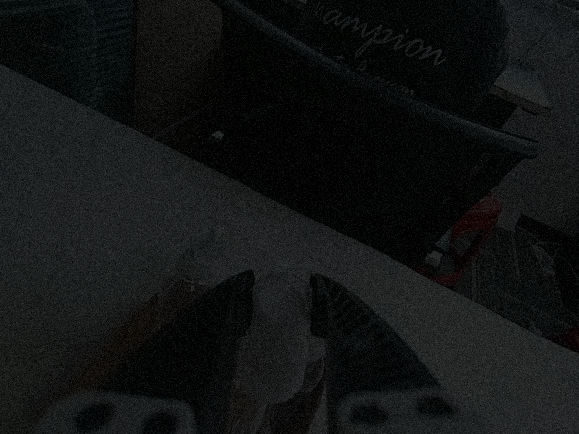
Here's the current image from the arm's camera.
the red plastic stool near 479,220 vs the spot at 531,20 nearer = red plastic stool near 479,220
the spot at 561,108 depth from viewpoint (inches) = 89.3
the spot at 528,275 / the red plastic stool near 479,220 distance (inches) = 36.2
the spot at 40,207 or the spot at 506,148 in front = spot at 40,207
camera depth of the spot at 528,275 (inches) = 82.8
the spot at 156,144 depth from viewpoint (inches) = 23.7
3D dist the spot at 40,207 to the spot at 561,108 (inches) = 102.0
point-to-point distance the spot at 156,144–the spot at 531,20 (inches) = 91.5
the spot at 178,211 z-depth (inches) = 20.3
